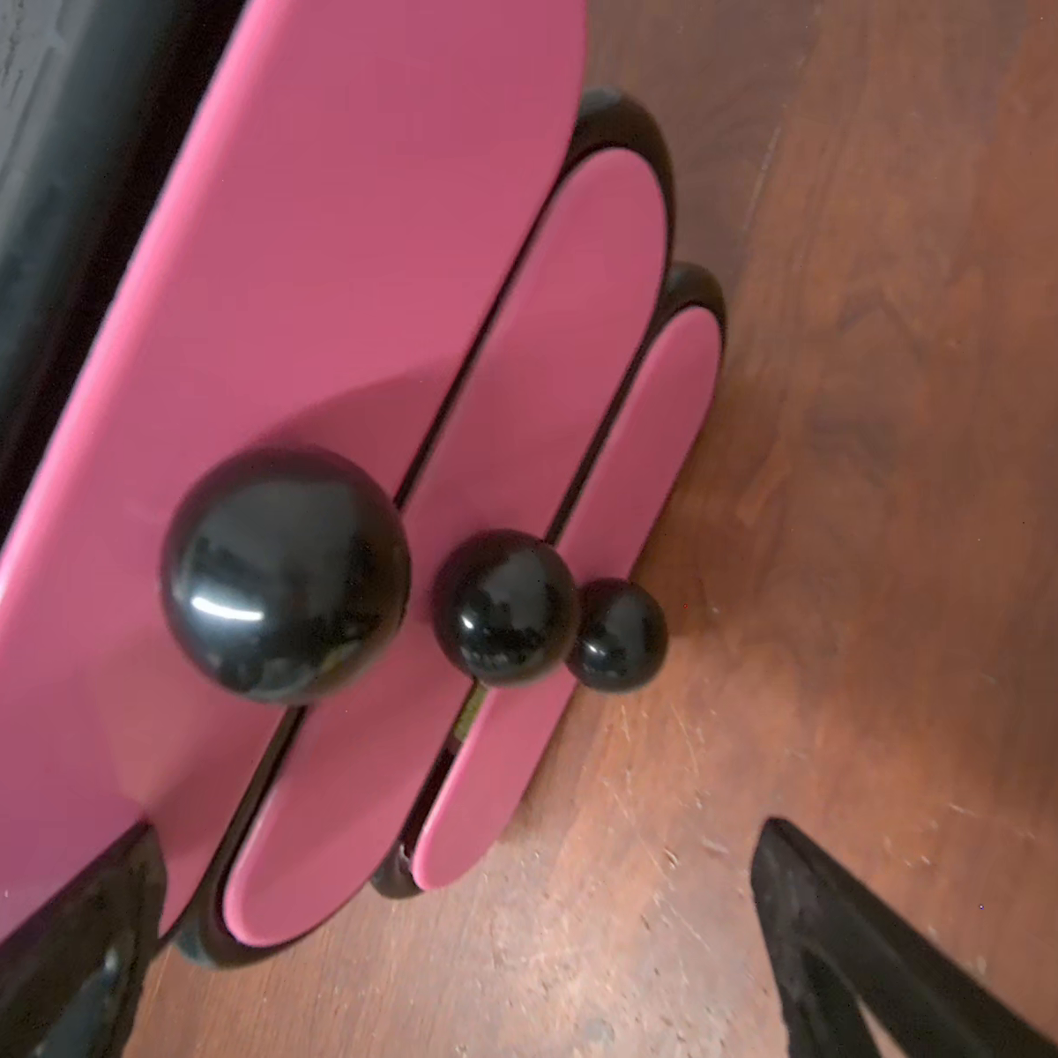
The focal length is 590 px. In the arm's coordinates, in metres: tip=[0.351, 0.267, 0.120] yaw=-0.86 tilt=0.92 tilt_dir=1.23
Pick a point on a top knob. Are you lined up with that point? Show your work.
Top knob: at (285, 576)
Going straight down, the gripper lands at: (656, 791)
Gap right in the image ≈ 0.004 m
Gap up in the image ≈ 0.034 m
Image right, in the arm's axes = (cos(yaw), sin(yaw)) = (cos(-0.86), sin(-0.86)) = (0.652, -0.758)
Image up, in the arm's axes = (-sin(yaw), cos(yaw)) = (0.758, 0.652)
Move = gap right × image right + gap up × image up = 0.004 × (0.652, -0.758) + 0.034 × (0.758, 0.652) = (0.028, 0.019) m
Target = tip + move = (0.351, 0.267) + (0.028, 0.019) = (0.379, 0.286) m
Length of the move = √(0.028² + 0.019²) = 0.034 m
Lined up (within 0.02 m)? 0.034 ≥ 0.02, so no
